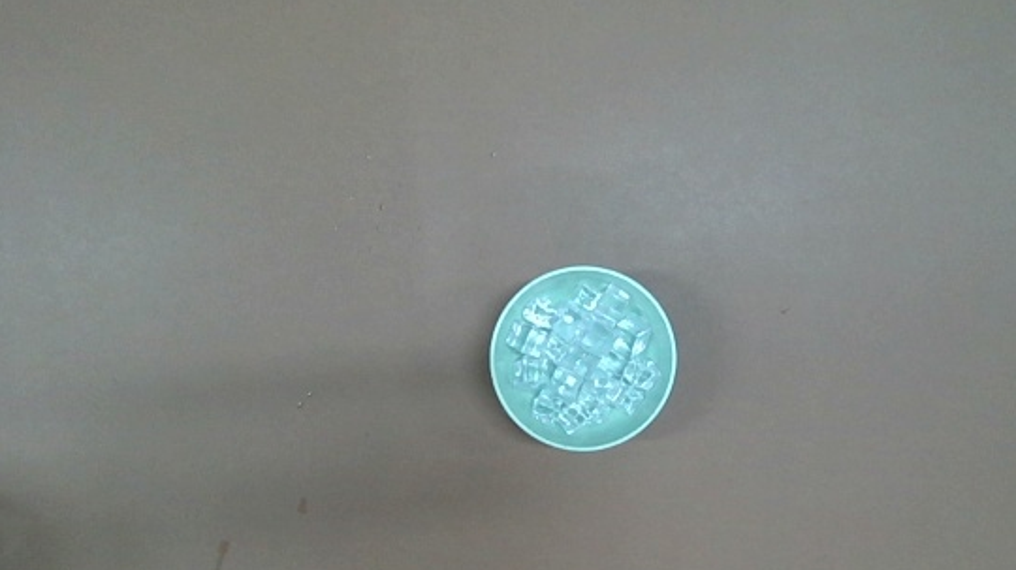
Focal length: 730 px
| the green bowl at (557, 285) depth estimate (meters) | 0.54 |
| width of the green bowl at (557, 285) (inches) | 5 |
